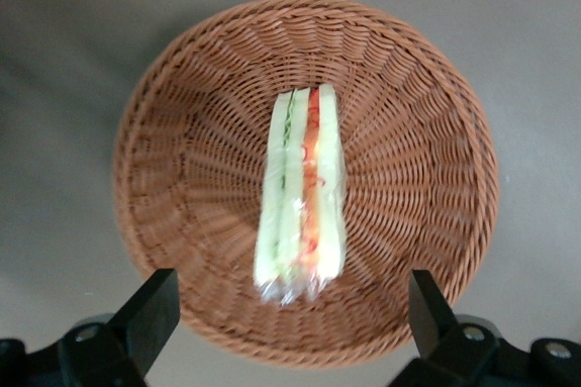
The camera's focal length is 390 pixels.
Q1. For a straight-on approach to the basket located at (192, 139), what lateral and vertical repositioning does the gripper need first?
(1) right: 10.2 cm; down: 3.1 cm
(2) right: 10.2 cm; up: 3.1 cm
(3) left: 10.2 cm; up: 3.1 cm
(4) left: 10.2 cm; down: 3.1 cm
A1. (3) left: 10.2 cm; up: 3.1 cm

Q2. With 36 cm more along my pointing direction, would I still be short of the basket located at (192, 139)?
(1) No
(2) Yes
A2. (1) No

